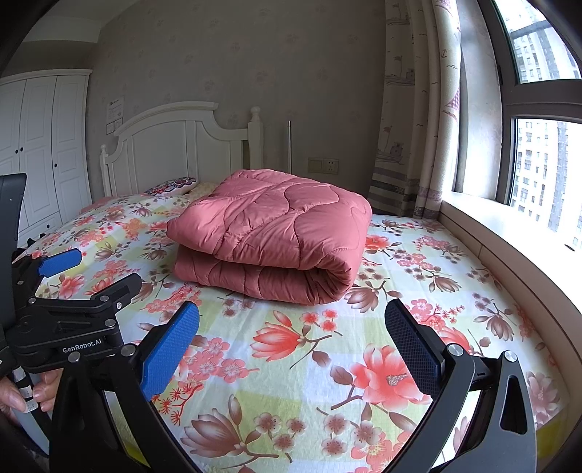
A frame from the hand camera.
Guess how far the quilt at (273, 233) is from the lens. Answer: 242 mm
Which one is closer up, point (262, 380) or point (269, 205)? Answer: point (262, 380)
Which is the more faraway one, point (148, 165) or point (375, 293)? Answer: point (148, 165)
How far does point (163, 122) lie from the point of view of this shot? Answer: 1204 mm
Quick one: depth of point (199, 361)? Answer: 190 mm
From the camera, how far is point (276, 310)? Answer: 268 mm
